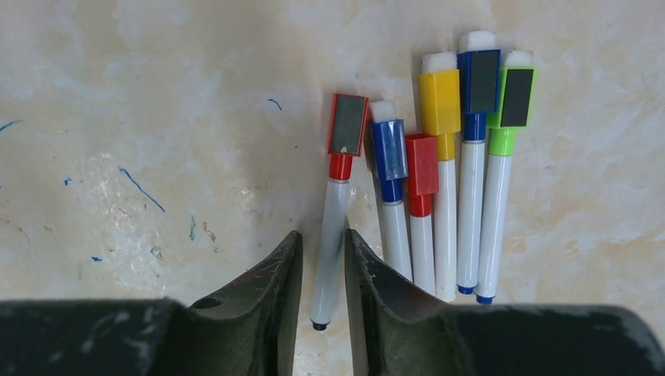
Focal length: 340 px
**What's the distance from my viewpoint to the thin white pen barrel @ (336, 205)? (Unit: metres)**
0.141

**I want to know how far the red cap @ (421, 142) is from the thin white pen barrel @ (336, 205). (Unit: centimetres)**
4.2

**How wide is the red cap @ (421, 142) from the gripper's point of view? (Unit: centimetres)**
1.1

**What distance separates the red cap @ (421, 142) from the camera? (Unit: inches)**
5.2

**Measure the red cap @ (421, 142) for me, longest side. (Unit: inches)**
1.4

